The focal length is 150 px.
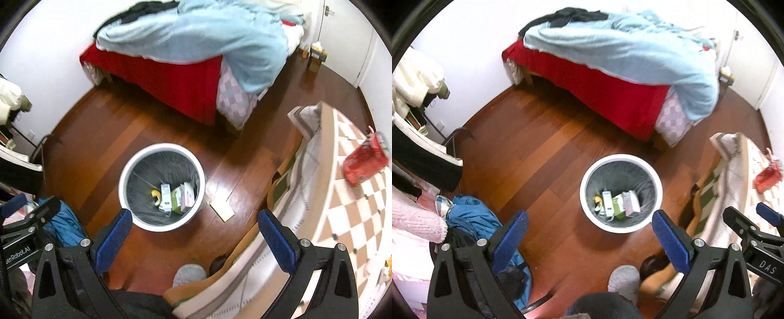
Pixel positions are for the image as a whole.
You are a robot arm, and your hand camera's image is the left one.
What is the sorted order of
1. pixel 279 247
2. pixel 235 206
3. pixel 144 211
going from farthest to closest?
pixel 235 206, pixel 144 211, pixel 279 247

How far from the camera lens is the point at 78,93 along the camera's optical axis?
105.2 cm

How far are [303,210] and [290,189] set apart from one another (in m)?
0.13

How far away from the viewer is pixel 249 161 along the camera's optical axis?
2.280 ft

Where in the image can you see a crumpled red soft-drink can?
(365, 163)

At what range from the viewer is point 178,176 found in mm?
561

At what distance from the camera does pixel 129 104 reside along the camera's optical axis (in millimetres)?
981

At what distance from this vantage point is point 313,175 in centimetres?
20.4

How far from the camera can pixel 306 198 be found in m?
0.19

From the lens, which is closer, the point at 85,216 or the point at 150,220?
the point at 150,220

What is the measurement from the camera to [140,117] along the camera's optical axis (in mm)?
901

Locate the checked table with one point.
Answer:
[342,204]

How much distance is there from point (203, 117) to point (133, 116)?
526 millimetres

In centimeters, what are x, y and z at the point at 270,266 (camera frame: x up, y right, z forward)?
(-13.8, 10.5, 15.8)

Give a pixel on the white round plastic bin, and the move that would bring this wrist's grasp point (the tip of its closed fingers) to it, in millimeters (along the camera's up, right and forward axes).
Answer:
[162, 186], offset (-43, -133, 463)

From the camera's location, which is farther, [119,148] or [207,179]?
[119,148]

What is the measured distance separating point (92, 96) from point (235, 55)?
4.823 ft

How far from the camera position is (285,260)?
61 millimetres

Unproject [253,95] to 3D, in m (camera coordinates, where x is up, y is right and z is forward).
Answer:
(0.222, 0.183, 0.413)

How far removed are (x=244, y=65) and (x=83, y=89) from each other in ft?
5.11
